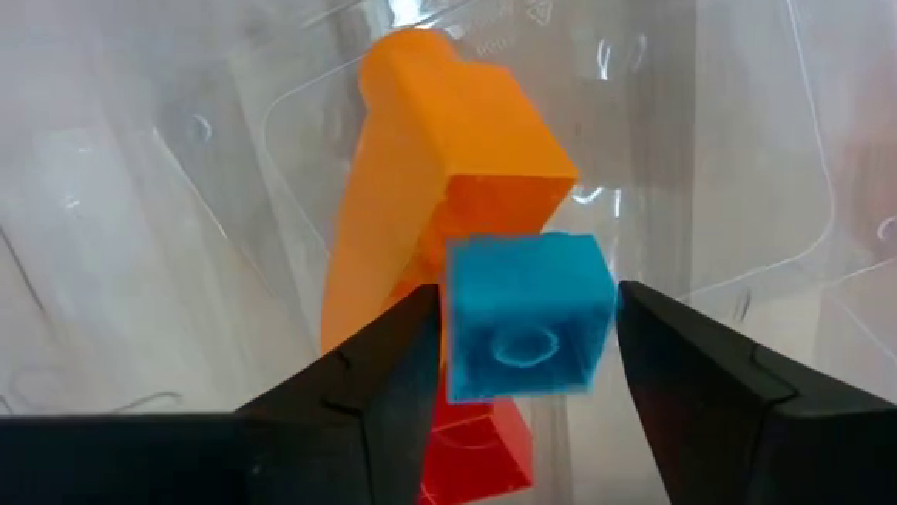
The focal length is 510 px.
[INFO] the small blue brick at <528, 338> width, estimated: 3.0cm.
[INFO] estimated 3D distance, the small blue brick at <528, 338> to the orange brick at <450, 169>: 3.4cm.
